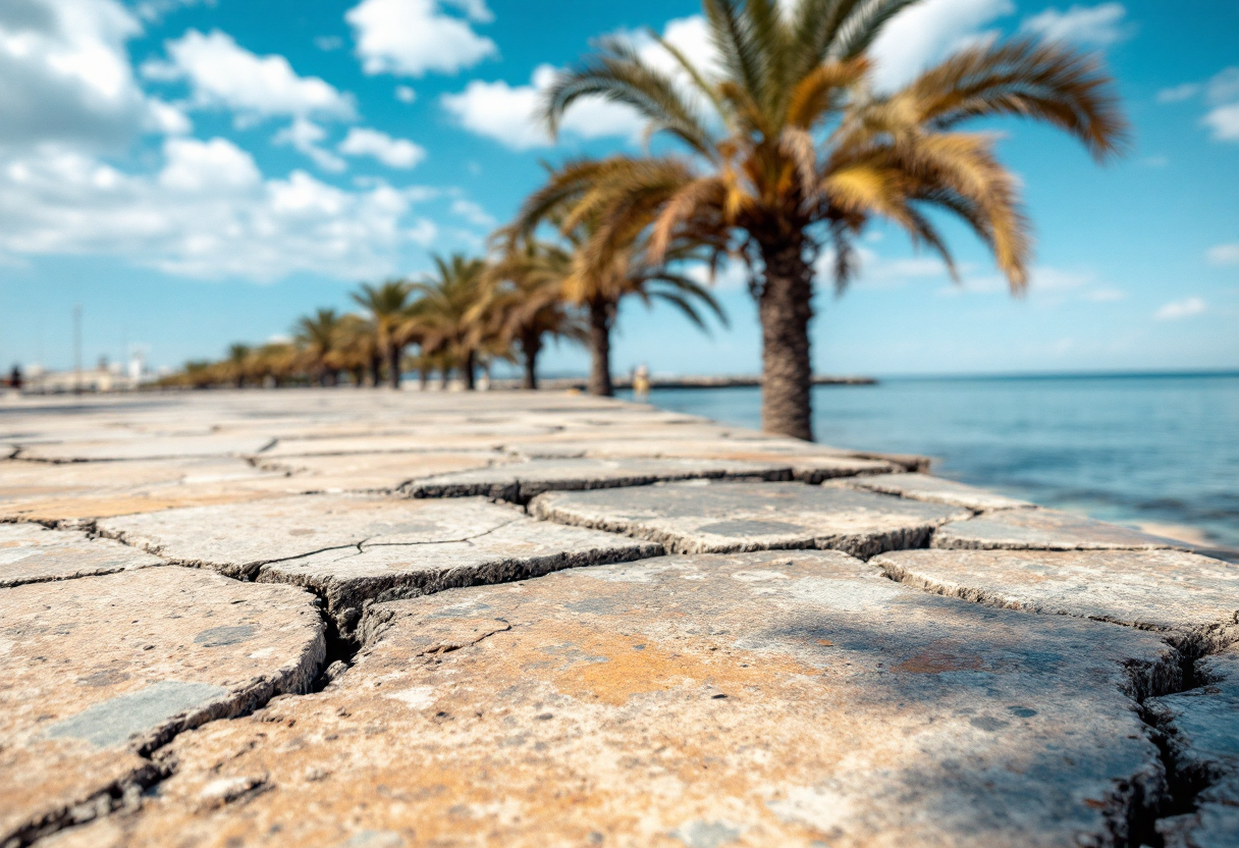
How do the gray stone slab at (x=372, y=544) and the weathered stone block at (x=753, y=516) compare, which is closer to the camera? The gray stone slab
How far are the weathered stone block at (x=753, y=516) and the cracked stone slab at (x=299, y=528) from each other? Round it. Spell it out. One hundred six centimetres
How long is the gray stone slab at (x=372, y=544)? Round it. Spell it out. One hundred seventeen centimetres
